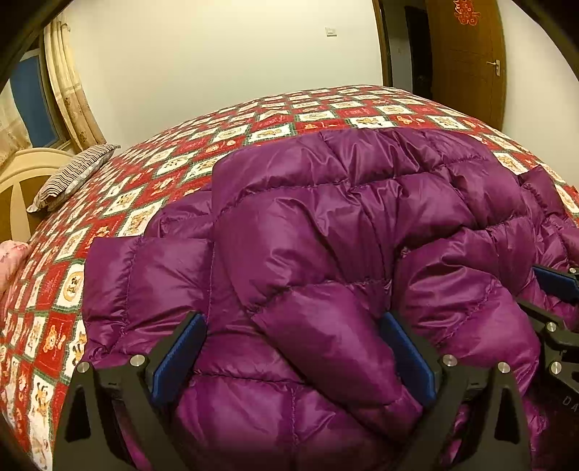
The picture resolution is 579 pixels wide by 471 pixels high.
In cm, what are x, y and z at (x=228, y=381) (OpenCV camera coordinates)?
(-2.4, 5.5, 7.6)

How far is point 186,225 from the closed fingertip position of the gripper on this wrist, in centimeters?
8.7

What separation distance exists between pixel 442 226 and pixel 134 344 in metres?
0.167

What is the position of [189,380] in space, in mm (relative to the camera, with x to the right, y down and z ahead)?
(-41, 57, 75)

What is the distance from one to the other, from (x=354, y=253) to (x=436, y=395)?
0.068 metres

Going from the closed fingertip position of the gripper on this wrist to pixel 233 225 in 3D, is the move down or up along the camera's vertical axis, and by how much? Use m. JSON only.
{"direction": "up", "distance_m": 0.044}

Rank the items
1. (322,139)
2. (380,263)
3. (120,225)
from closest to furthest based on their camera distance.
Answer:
(380,263), (322,139), (120,225)

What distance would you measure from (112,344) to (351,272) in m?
0.136

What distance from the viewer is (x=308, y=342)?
7.5 centimetres

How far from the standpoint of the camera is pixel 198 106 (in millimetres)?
1384

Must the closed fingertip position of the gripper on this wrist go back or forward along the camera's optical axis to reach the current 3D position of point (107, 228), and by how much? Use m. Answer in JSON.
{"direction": "forward", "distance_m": 0.134}

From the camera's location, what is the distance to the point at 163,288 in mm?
102

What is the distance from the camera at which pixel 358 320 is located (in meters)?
0.078

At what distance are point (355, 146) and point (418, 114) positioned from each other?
433 mm

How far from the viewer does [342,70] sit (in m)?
1.324

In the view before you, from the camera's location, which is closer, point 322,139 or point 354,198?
point 354,198

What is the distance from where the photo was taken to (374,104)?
0.455m

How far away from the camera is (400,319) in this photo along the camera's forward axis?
0.255 ft

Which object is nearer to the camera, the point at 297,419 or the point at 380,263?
the point at 297,419

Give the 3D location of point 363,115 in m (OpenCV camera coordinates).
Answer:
(0.160, -0.277, 0.391)

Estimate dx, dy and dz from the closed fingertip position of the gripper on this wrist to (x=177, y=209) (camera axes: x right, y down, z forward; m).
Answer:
(-0.084, -0.063, 0.024)

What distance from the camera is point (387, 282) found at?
0.325ft

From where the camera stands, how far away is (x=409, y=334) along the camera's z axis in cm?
6.9

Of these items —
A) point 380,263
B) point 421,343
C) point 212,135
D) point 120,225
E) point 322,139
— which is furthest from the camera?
point 212,135

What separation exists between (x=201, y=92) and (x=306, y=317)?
6.058ft

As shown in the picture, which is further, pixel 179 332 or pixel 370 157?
pixel 370 157

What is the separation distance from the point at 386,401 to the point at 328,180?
0.101m
